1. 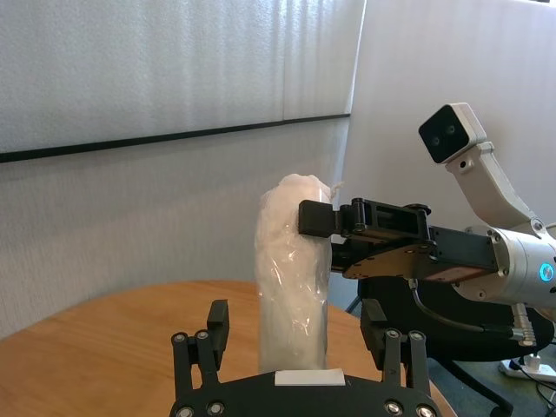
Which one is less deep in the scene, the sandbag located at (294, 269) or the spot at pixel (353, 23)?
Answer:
sandbag located at (294, 269)
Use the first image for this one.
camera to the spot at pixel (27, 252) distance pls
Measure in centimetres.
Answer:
46.4
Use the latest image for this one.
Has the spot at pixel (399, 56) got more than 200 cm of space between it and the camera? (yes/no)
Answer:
No.
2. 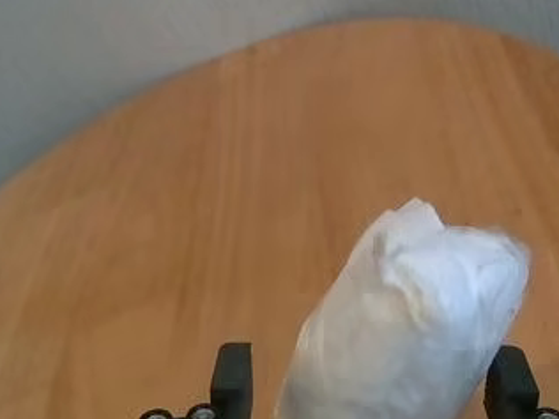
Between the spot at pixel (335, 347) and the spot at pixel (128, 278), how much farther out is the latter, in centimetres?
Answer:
25.9
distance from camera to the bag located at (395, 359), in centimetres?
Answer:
13.4
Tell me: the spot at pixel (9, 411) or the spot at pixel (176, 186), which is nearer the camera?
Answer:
spot at pixel (9, 411)
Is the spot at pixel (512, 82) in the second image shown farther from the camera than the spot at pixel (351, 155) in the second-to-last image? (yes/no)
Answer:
No.
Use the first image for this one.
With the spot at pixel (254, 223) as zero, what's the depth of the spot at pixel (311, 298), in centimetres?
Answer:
-72.5
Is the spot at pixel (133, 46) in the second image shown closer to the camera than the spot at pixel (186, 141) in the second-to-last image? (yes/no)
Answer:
Yes.
